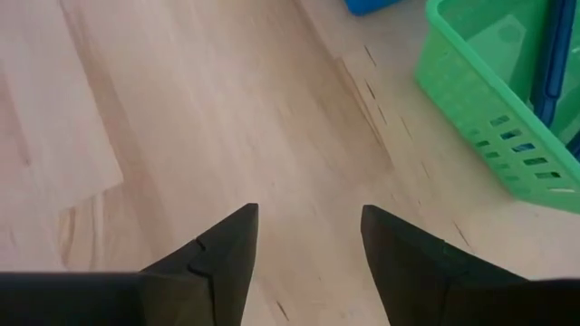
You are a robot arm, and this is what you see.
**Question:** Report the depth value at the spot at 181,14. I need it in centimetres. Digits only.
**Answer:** 18.3

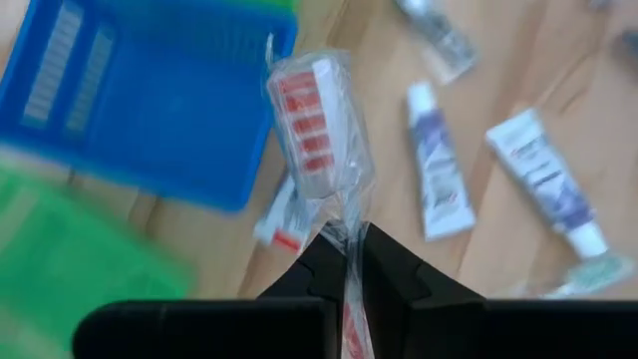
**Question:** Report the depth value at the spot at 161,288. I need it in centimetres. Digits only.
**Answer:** 21.9

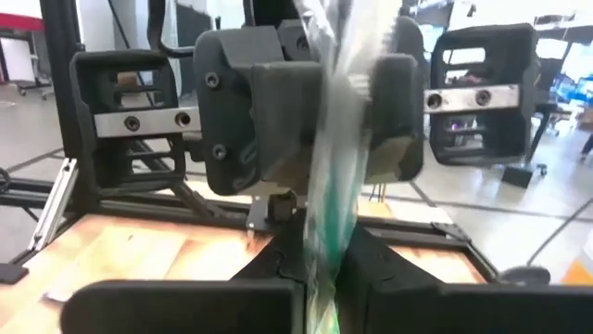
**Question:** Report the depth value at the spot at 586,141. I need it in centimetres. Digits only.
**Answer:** 463.8

